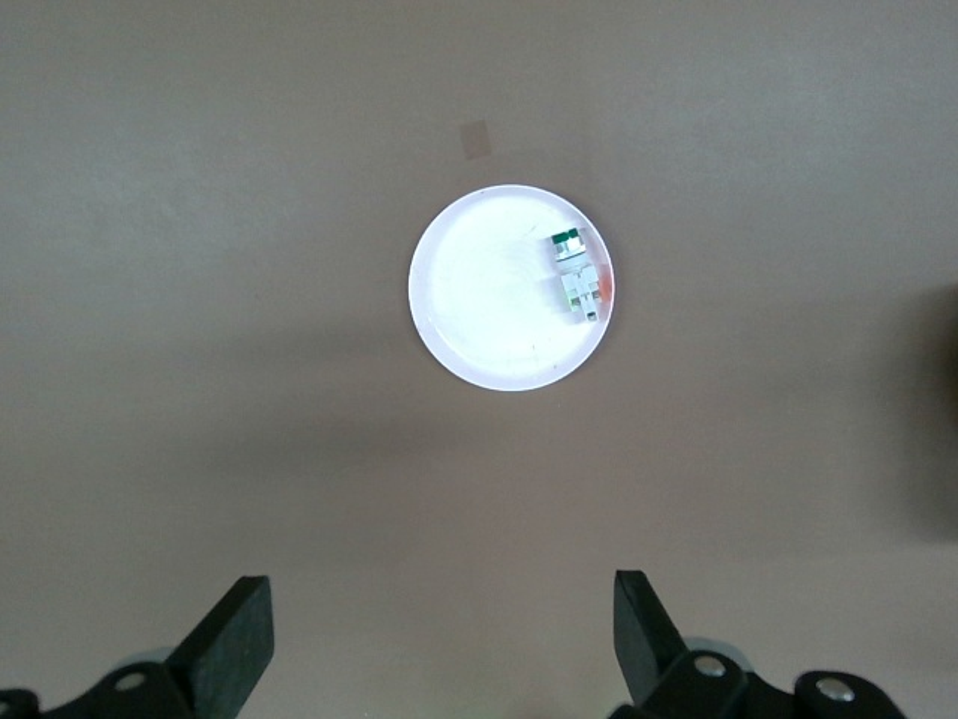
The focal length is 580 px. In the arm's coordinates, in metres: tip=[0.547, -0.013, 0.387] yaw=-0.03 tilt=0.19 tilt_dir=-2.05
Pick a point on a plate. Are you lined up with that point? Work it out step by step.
Plate: at (490, 310)
Going straight down, the gripper lands at: (506, 325)
Offset right in the image ≈ -0.015 m
Offset up in the image ≈ 0.015 m
Image right, in the arm's axes = (cos(yaw), sin(yaw)) = (cos(-0.03), sin(-0.03)) = (1.000, -0.030)
Image up, in the arm's axes = (-sin(yaw), cos(yaw)) = (0.030, 1.000)
Move = offset right × image right + offset up × image up = -0.015 × (1.000, -0.030) + 0.015 × (0.030, 1.000) = (-0.015, 0.015) m
Goal = tip + move = (0.547, -0.013) + (-0.015, 0.015) = (0.532, 0.002) m
Distance to move = √((-0.015)² + 0.015²) = 0.021 m
Lined up (within 0.02 m)? 0.021 ≥ 0.02, so no
